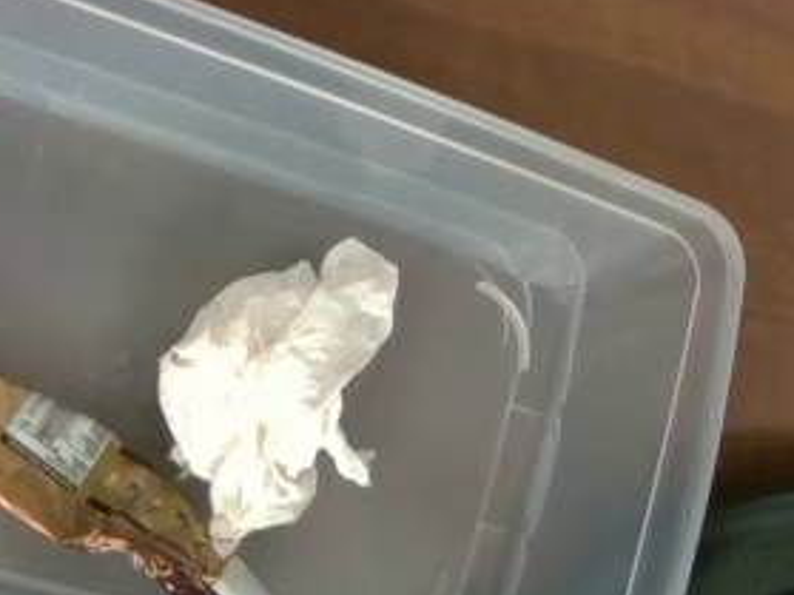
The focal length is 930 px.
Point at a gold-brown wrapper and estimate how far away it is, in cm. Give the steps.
Pixel: (35, 454)
Endpoints: (8, 507), (72, 410)
Span in the image = √((72 - 8)² + (507 - 410)²) = 116 px
Real span ≈ 3.7 cm
Depth = focal length × real span / span in the image = 930 × 3.7 / 116 = 29.7 cm
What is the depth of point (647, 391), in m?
0.291
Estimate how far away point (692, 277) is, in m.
0.280
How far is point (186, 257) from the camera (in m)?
0.340
